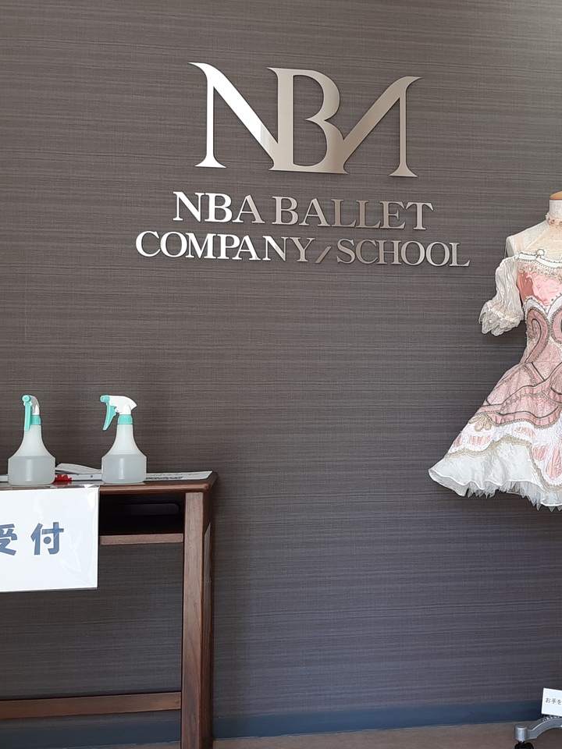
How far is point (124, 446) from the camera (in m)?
1.669
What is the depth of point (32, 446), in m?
1.624
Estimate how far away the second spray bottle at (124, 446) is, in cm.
171.8
